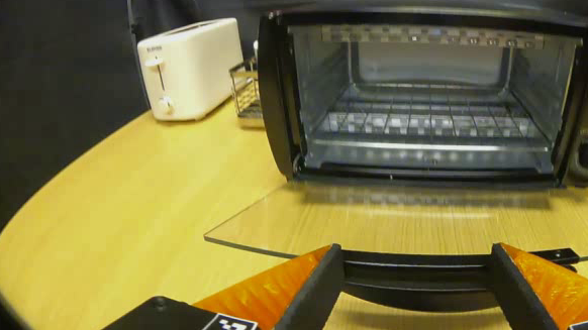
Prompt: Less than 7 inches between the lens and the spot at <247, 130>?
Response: no

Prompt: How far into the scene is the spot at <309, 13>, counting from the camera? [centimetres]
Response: The camera is 21.3 centimetres from the spot at <309, 13>.

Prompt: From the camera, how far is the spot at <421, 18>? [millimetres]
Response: The camera is 185 millimetres from the spot at <421, 18>.

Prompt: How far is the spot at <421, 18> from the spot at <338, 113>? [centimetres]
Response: It's about 17.9 centimetres.

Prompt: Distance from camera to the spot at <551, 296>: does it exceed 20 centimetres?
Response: no

